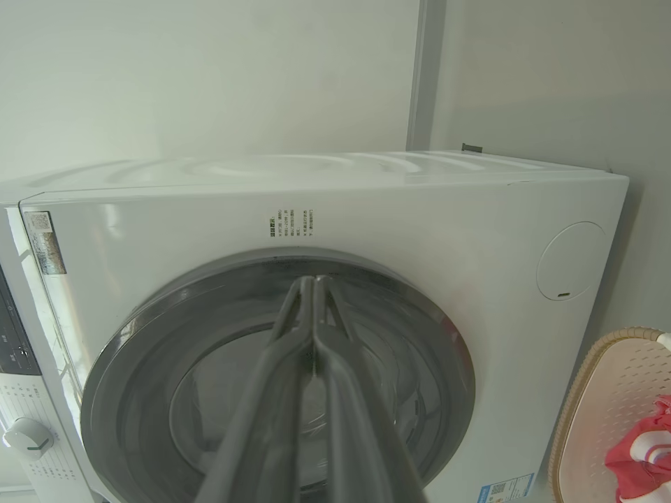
[request] distance from the spot at (370, 291) to the spot at (625, 315)? Answer in meters. Just the number.
[reply] 0.388
[request] how much deeper in the frame is the spot at (491, 123) than the spot at (18, 399)
Answer in meters. Just the number.
[reply] 0.367
[request] What distance is the spot at (370, 291) from the camera at? Answer in meters. Just the number.
[reply] 0.375
[request] Estimate how far the spot at (491, 123) lies from the spot at (96, 176) in the physical scene. Answer in meters. Just the number.
[reply] 0.774
